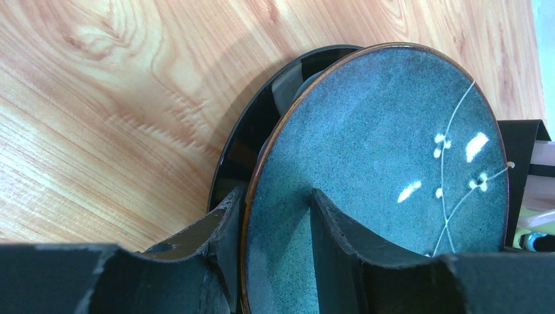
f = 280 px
Q1. In the actual world, the plate near column 379, row 150 is how far from the spot at pixel column 210, row 104? Answer in cm. Number only.
A1. 10.2

Q2. In the actual world, the spot at pixel column 358, row 90 is how far from the spot at pixel column 396, row 156? Answer in cm. Number only.
A2. 5.4

Q3. In the actual world, the spot at pixel column 527, row 31 is how far from the spot at pixel column 311, row 292? Answer in cm. Number only.
A3. 56.7

Q4. In the actual world, the spot at pixel column 254, row 69 is how far from the spot at pixel column 21, row 153? Answer in cm. Number only.
A4. 11.9

Q5. Which is closer to where the photo was taken from, the spot at pixel column 527, row 31 or the spot at pixel column 396, row 156?
A5. spot at pixel column 396, row 156

